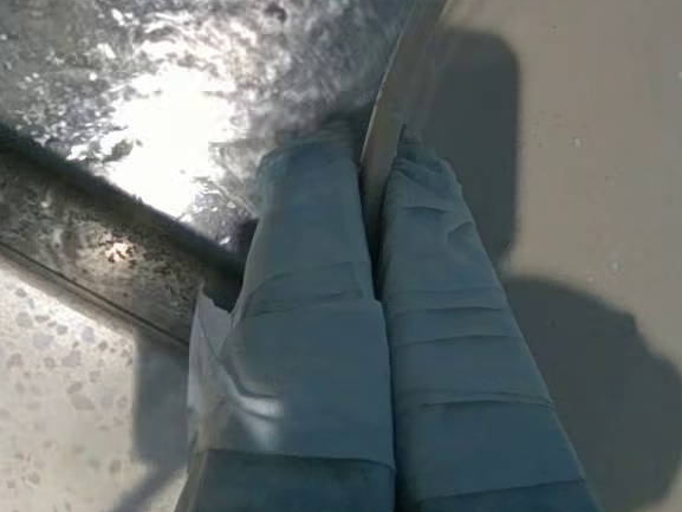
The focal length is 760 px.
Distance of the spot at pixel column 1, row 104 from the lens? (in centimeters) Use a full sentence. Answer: The estimated depth of the spot at pixel column 1, row 104 from the camera is 40.1cm.
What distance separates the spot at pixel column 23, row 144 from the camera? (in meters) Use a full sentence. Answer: The camera sees the spot at pixel column 23, row 144 at a depth of 0.404m.
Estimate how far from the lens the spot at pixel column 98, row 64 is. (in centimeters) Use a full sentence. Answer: The spot at pixel column 98, row 64 has a depth from the camera of 41.2cm.
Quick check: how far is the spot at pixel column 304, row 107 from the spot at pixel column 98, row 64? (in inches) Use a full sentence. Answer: A string stretched from the spot at pixel column 304, row 107 to the spot at pixel column 98, row 64 would measure 4.7in.
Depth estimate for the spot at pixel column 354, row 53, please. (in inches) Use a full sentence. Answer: The depth of the spot at pixel column 354, row 53 is 17.3in.
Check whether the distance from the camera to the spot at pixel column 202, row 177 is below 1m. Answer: Yes.
